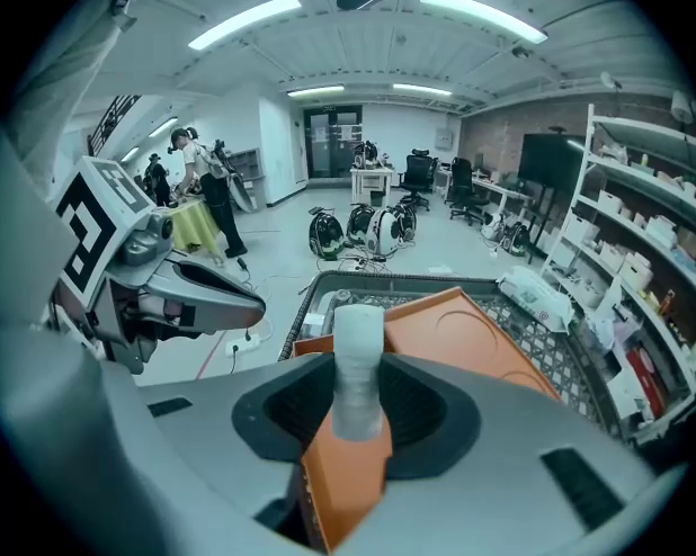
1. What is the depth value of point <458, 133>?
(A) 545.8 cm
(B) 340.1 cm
(B)
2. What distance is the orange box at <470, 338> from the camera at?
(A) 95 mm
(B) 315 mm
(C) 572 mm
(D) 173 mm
(D)
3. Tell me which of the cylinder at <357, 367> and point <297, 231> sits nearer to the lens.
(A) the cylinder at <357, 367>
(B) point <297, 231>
(A)
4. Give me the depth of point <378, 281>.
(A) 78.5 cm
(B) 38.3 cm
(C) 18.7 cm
(B)
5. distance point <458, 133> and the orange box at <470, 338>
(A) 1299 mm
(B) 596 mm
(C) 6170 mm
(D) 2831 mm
(C)
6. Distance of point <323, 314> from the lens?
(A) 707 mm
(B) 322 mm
(B)
